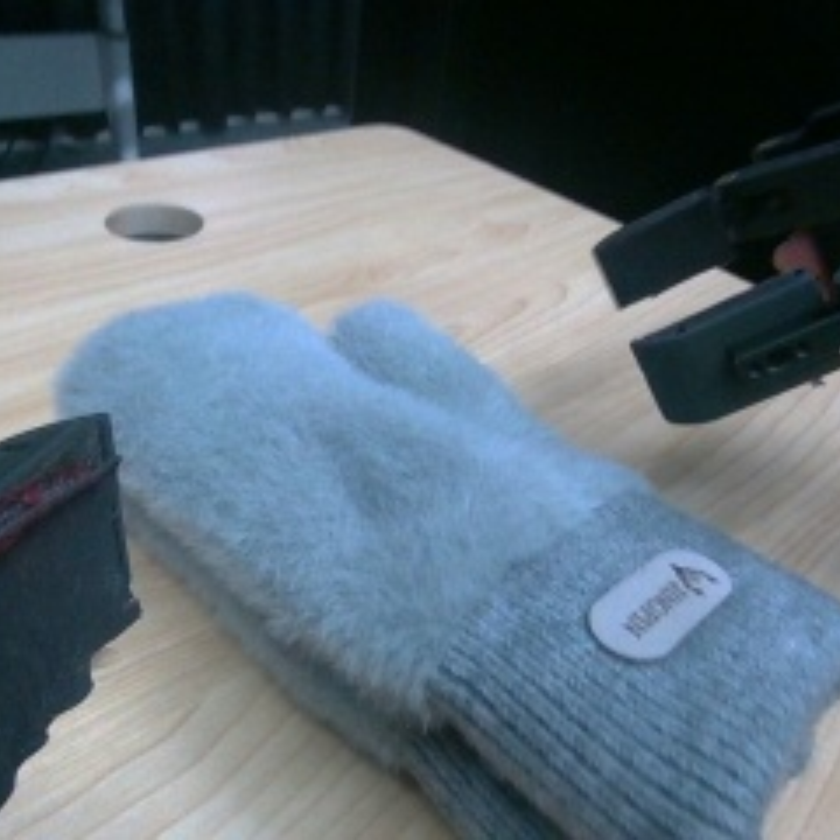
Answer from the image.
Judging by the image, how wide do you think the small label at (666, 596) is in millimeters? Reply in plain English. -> 15 mm, roughly.
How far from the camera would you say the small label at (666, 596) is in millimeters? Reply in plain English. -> That's 150 mm.
